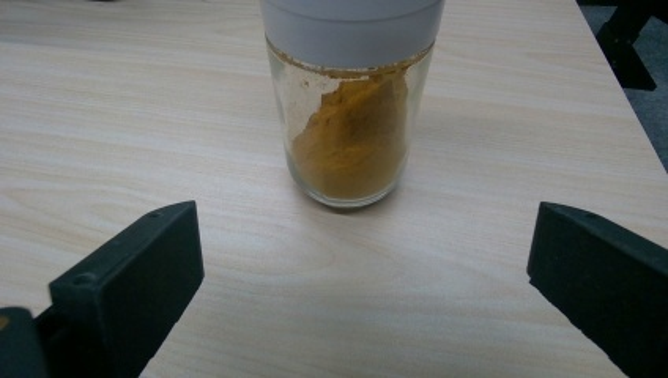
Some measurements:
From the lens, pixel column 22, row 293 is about 0.134 meters away.
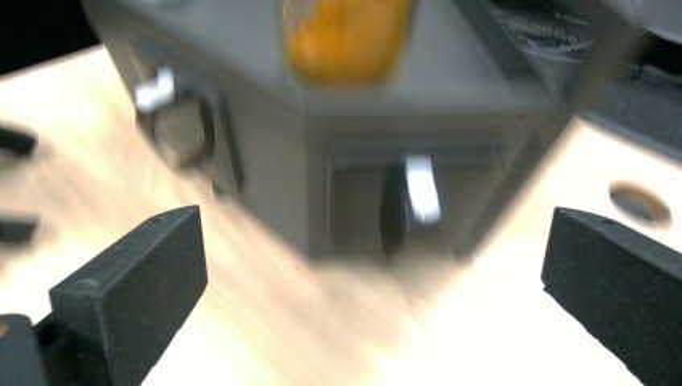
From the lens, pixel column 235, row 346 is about 0.196 meters away.
